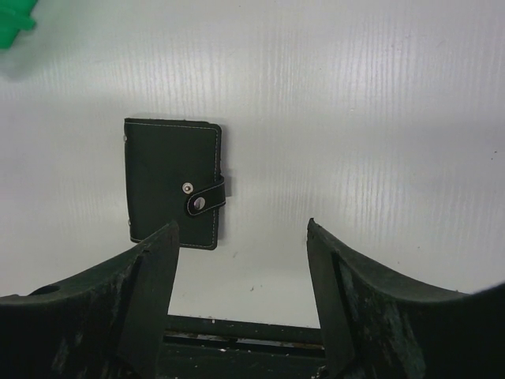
Suppose a robot drags the card holder at pixel (x=172, y=157) a little to the right. Relative to the image, is that away from the centre or toward the centre? toward the centre
Where would you grab the card holder at pixel (x=172, y=157), its left or right side, to pull it in toward the middle of the image? right
